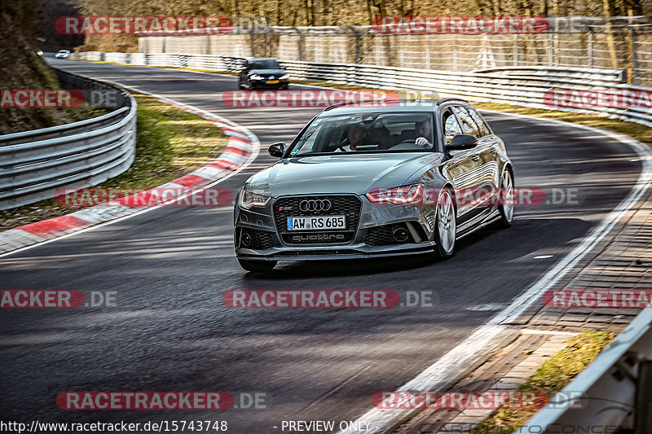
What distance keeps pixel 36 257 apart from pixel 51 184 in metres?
8.69

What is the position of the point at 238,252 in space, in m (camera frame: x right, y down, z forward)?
(-0.83, 0.34, 18.05)

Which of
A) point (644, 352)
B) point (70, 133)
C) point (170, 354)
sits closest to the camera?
point (644, 352)

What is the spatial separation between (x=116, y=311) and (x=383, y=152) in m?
4.61

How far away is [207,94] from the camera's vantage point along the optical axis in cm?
7687

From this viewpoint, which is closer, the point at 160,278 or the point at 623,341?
the point at 623,341

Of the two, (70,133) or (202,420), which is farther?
(70,133)

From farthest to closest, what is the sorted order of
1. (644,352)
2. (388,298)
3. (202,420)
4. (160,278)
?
(160,278) → (388,298) → (202,420) → (644,352)

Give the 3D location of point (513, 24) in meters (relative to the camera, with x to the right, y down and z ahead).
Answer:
(6.98, -7.17, 70.56)

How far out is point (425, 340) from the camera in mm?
12727

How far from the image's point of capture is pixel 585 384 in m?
5.67

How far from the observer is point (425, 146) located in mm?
19453

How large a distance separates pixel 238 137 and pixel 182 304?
32954 mm

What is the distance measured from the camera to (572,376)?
1066 centimetres

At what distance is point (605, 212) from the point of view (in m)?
23.2

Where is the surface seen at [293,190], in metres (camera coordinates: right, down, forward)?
(-0.29, -0.25, 17.37)

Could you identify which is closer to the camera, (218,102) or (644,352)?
(644,352)

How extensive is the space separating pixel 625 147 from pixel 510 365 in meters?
27.2

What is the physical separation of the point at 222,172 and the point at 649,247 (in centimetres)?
1942

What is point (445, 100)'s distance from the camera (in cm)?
2136

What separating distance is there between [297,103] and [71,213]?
40.0m

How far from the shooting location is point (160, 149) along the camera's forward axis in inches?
1737

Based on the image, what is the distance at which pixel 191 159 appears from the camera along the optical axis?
40.7 m
